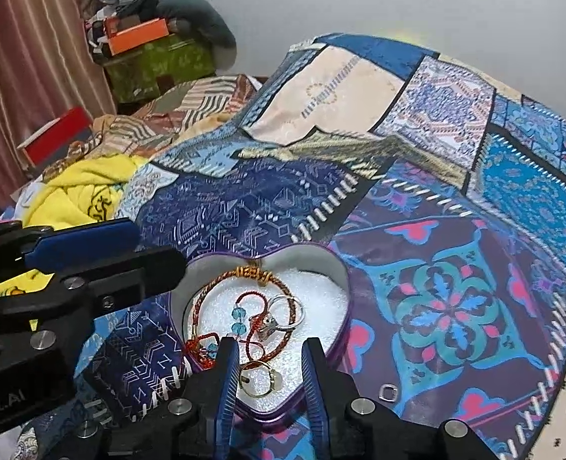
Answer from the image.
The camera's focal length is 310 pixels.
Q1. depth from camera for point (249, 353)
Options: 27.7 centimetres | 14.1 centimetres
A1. 14.1 centimetres

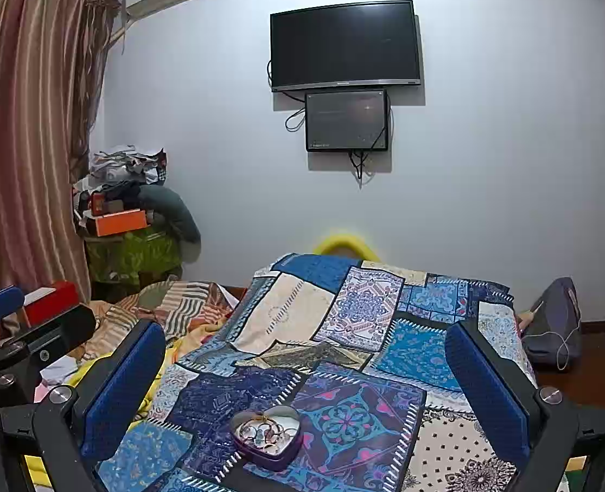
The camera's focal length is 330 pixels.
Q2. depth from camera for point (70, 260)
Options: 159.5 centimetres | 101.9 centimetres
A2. 159.5 centimetres

